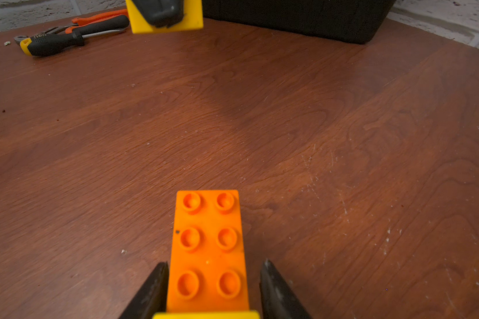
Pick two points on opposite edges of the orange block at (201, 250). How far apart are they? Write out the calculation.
Actual size ≈ 3.0 cm
Opposite edges: (171, 251), (243, 250)
Size in the image = √((243 - 171)² + (251 - 250)²) = 72 px
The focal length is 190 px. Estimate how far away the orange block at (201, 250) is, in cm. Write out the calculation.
Depth = focal length · actual size / size in the image = 190 · 3.0 / 72 = 7.9 cm
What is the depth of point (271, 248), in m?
0.14
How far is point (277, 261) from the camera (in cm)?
13.6
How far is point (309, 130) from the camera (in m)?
0.21
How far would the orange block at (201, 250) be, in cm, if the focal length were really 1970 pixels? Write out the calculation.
Depth = focal length · actual size / size in the image = 1970 · 3.0 / 72 = 82.1 cm
